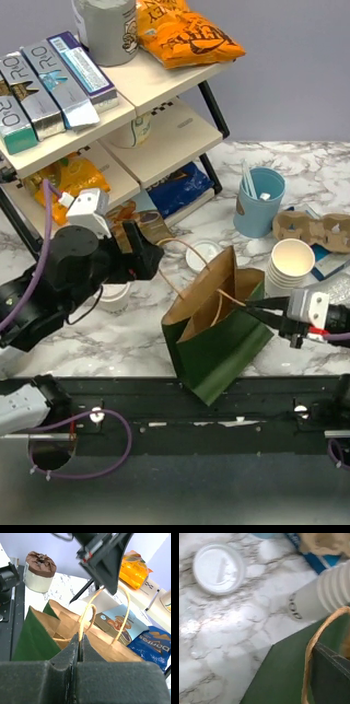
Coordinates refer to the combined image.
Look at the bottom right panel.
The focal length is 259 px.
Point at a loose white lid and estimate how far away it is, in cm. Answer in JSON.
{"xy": [219, 569], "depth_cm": 45.6}
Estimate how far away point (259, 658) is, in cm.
47.7
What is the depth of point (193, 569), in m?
0.43
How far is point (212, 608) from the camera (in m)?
0.46
